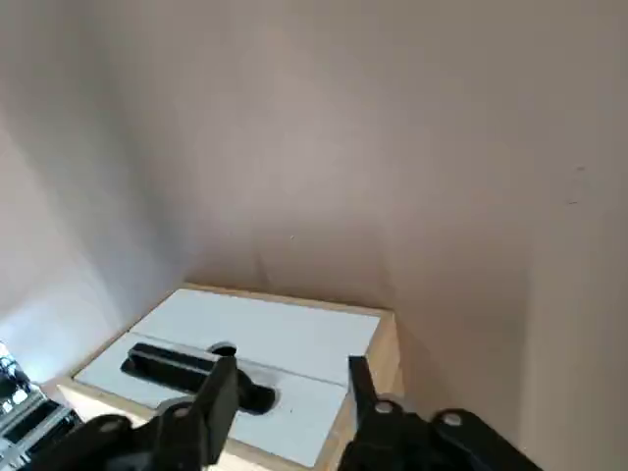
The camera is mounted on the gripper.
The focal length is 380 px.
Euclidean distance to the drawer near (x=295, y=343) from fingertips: 27.1 cm
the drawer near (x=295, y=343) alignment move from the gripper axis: 1.4 cm to the left, 9.3 cm down
